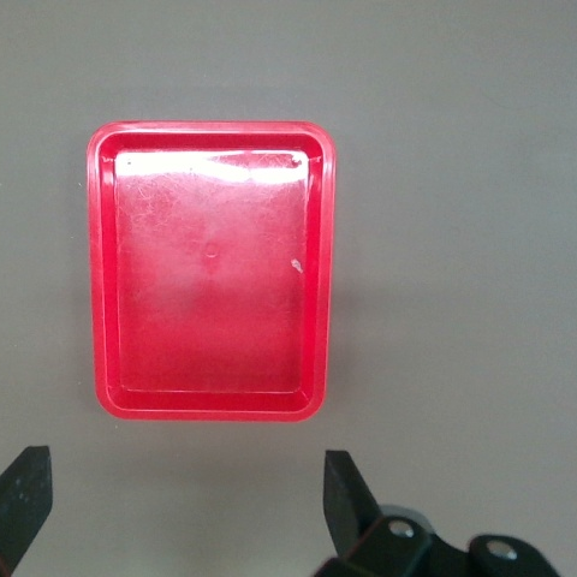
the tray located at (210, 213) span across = 26.1 cm
